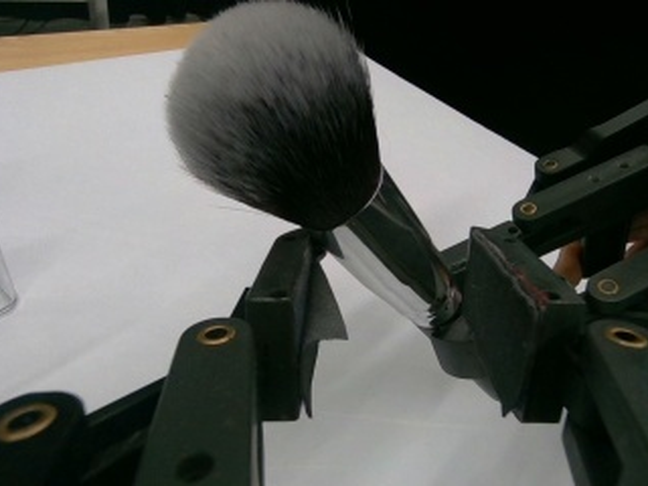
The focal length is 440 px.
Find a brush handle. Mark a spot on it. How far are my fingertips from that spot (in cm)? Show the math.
Where the fingertips would meet: at (388, 272), depth: about 11.4 cm
Brush handle: at (381, 246), depth: about 9.7 cm
Ahead = object depth - fingertip depth = 9.7 - 11.4 = -1.7 cm
Right of the fingertips: about -0.3 cm
Down from the fingertips: about -0.7 cm
Total distance = sqrt(ahead^2 + right^2 + down^2) = sqrt((-1.7)^2 + (-0.3)^2 + (-0.7)^2) = 1.9 cm
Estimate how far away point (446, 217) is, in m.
0.345
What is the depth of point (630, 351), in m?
0.063
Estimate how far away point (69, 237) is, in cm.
23.4
